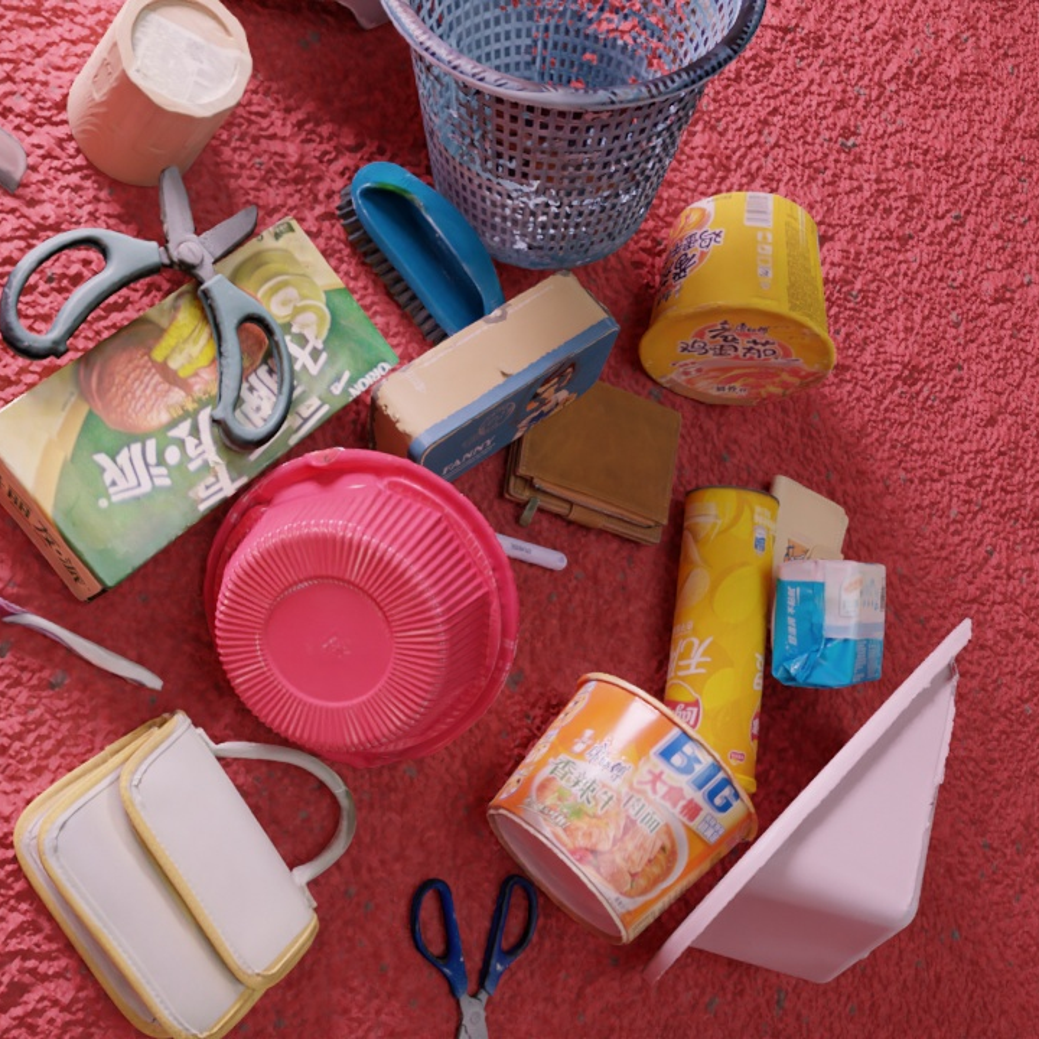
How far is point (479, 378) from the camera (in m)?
0.824
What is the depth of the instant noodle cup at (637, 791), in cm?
84.8
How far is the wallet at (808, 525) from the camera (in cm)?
103.1
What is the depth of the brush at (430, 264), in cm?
87.3
